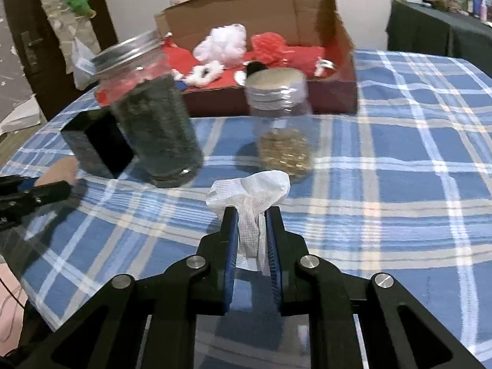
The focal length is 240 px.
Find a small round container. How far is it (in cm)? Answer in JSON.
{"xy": [286, 133], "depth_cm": 15.9}
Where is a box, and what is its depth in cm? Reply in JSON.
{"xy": [299, 10], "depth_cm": 39.3}
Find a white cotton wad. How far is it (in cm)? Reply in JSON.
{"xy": [224, 45], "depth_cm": 37.2}
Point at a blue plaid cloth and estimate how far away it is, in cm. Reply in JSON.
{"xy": [439, 188], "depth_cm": 14.1}
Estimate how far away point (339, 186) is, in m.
0.169
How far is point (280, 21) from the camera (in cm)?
41.7
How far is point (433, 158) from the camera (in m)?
0.165
